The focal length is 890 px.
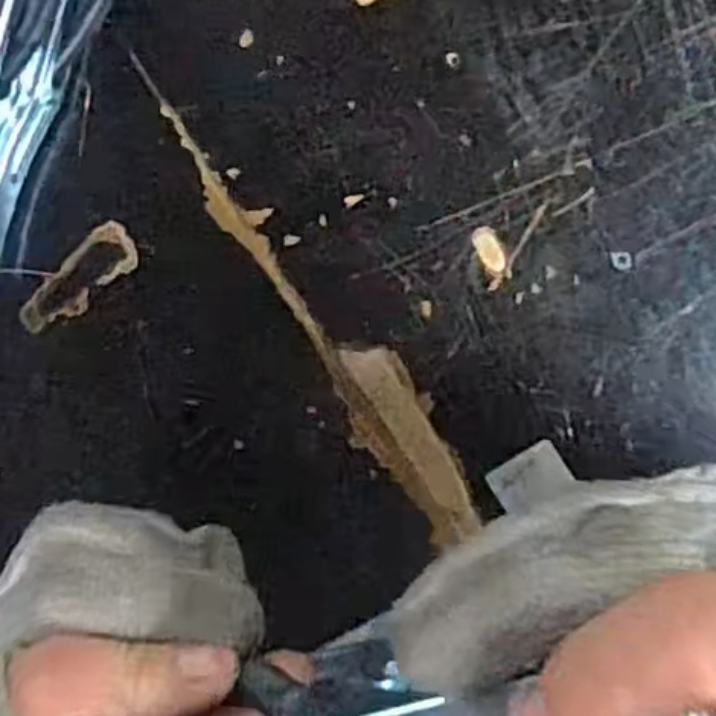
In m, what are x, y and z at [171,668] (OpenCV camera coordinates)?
(-0.047, 0.074, 0.227)

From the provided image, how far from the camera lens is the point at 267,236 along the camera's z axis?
35.9cm

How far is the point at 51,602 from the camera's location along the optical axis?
22.9cm

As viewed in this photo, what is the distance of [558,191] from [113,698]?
0.245 metres

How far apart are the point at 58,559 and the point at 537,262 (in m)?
0.217

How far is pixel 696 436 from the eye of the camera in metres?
0.375

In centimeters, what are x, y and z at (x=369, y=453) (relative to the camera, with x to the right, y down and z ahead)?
(0.3, 3.6, 37.5)

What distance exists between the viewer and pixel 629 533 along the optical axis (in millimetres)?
194

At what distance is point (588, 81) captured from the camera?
1.155 feet

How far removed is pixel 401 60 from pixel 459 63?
2.3cm

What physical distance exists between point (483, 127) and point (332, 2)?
80 mm

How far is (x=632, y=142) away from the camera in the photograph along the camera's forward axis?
0.357 meters

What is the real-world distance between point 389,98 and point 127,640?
0.225 m

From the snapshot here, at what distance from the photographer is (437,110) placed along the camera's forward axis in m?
0.353

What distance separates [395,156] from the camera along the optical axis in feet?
1.168

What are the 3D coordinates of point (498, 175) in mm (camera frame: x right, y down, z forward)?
(56, -74, 357)

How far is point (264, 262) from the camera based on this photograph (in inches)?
14.15
